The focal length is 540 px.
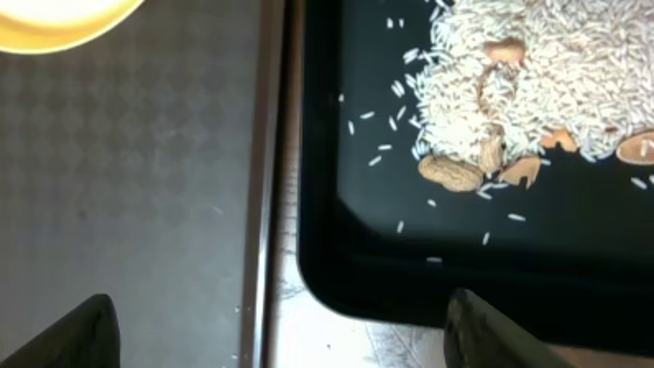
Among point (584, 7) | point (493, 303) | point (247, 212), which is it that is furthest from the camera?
point (247, 212)

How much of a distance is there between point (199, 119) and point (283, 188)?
0.053 m

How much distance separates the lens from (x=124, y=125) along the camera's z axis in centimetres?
26.3

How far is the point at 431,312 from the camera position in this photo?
22.9 cm

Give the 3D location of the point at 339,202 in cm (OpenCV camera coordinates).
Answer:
(0.5, 0.9, 25.6)

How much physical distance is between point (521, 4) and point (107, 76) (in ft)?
0.635

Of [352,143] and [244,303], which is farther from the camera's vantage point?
[244,303]

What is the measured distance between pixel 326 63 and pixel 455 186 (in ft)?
0.259

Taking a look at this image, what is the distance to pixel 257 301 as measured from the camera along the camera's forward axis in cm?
27.2

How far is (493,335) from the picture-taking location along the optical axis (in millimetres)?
79

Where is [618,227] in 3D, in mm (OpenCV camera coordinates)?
(122, 18, 239)

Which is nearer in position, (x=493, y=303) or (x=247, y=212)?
(x=493, y=303)

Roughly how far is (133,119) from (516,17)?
0.598ft

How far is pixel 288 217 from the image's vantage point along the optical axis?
0.864ft

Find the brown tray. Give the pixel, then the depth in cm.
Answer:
(79, 179), 27.4 cm

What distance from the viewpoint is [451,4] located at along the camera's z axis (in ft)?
0.739

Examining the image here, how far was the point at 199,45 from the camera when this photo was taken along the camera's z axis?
0.246 meters

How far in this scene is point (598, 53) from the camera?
0.714 ft
